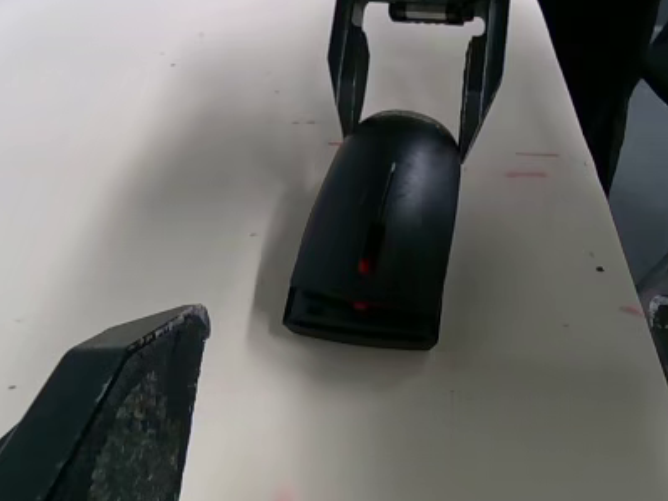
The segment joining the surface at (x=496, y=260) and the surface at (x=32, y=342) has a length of 18.8cm.
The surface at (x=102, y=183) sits 32.4cm from the camera.
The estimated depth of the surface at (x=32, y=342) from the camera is 24.8cm.
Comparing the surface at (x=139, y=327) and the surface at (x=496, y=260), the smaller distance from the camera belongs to the surface at (x=139, y=327).
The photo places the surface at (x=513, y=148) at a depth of 34.6cm.
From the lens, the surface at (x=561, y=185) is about 32.2cm away.
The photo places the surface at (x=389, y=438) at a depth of 21.3cm.
